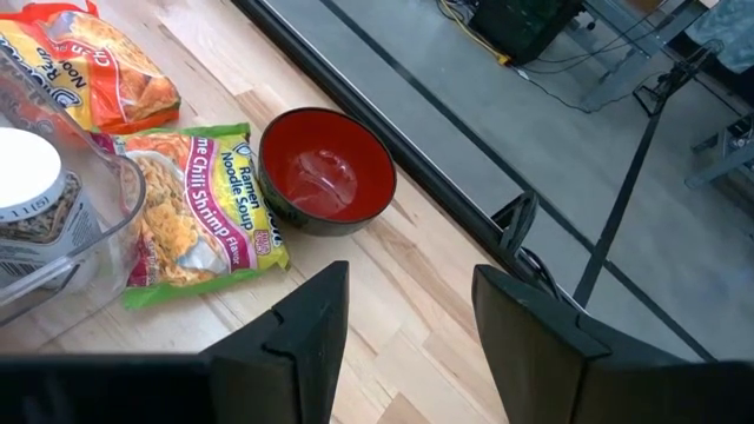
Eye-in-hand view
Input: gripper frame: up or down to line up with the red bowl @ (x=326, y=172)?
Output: Go down.
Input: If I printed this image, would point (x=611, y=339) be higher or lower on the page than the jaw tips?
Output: Point (x=611, y=339) is lower in the image.
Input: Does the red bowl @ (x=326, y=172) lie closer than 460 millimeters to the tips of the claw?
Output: yes
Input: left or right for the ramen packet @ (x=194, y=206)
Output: I'm going with left.
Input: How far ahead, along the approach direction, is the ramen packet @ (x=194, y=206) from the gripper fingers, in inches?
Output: 6.5 inches in the pointing direction.
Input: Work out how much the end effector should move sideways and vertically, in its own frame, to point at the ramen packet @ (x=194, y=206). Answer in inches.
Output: Shift 5.6 inches left and 1.5 inches down.
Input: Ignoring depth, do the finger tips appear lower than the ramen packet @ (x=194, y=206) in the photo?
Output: Yes.
